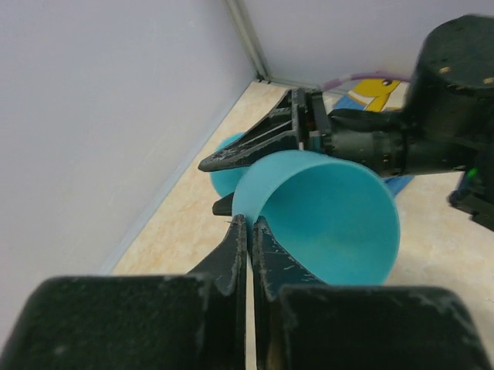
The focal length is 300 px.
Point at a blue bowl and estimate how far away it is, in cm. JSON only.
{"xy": [328, 208], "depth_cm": 19.1}
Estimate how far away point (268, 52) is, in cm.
76.6
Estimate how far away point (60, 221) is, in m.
0.553
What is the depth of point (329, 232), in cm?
18.9
